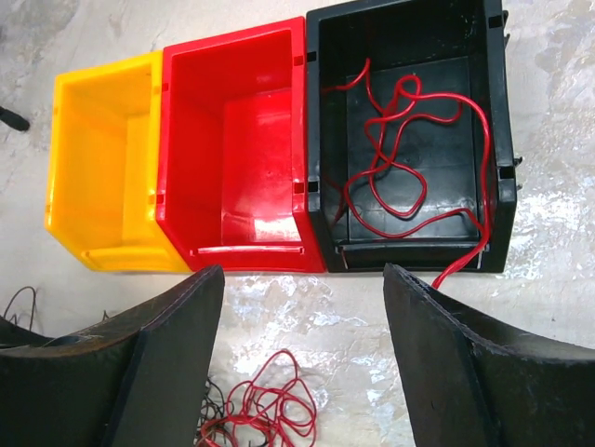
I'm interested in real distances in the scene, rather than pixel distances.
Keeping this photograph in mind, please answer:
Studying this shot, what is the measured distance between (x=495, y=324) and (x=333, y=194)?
0.184 m

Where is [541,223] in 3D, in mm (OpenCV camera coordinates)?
(169, -4, 259)

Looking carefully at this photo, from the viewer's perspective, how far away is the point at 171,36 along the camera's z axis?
390 mm

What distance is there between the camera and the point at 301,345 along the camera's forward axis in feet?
1.015

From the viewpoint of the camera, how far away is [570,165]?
0.257 m

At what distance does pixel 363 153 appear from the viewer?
0.994 ft

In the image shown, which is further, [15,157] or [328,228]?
[15,157]

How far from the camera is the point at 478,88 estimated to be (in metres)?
0.246

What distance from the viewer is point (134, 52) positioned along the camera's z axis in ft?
1.330

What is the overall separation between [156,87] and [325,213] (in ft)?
0.569

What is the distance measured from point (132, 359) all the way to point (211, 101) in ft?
0.983

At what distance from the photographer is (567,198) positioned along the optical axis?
0.255 meters

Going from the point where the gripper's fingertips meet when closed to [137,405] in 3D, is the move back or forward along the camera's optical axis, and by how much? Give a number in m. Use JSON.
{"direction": "back", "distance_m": 0.076}

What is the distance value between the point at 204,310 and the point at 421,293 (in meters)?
0.070

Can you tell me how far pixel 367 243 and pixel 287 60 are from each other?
0.157m

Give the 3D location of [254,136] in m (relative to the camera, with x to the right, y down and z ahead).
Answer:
(-0.047, -0.086, 0.340)

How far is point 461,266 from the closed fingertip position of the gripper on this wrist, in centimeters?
12.4

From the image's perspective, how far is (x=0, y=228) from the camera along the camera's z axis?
45.2 cm

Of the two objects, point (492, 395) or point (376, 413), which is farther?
point (376, 413)

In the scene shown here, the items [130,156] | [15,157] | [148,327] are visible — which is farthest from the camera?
[15,157]

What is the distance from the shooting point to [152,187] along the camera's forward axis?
280 millimetres

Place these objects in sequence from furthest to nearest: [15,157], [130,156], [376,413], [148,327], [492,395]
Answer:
1. [15,157]
2. [130,156]
3. [376,413]
4. [148,327]
5. [492,395]

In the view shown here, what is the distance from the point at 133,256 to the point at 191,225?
0.230ft

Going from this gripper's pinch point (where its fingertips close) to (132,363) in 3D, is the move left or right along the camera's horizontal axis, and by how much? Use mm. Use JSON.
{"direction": "left", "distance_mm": 33}

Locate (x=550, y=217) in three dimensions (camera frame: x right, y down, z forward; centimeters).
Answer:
(17.5, -0.8, 25.8)

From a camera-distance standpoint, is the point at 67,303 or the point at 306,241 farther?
the point at 67,303

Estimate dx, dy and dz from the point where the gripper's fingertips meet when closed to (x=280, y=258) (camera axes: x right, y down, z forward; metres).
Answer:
(-0.017, 0.004, 0.130)
